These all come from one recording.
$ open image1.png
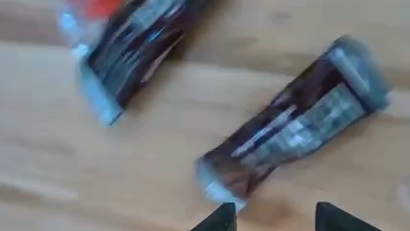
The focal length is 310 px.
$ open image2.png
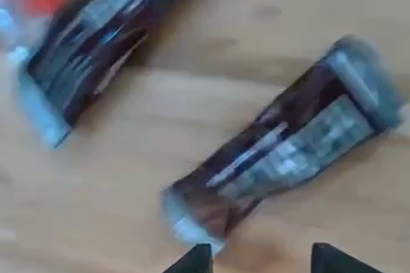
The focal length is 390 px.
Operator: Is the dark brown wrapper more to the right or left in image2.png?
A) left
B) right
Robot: B
